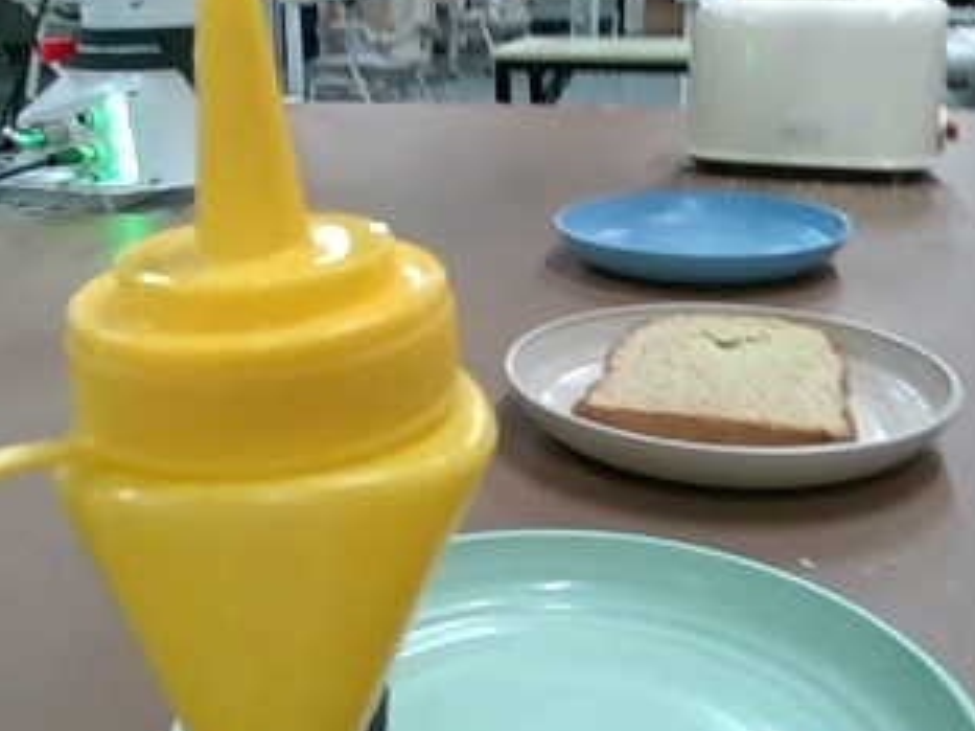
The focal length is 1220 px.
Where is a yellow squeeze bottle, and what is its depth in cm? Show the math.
Location: (280, 447)
Edge pixels: (97, 560), (492, 415)
Apparent size = √((492 - 97)² + (560 - 415)²) = 421 px
True size ≈ 4.0 cm
Distance = focal length · true size / apparent size = 1220 · 4.0 / 421 = 11.6 cm
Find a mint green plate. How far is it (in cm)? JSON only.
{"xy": [685, 704], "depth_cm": 33.7}
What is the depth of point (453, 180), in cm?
113.9
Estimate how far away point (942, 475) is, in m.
0.494
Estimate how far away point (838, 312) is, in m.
0.718
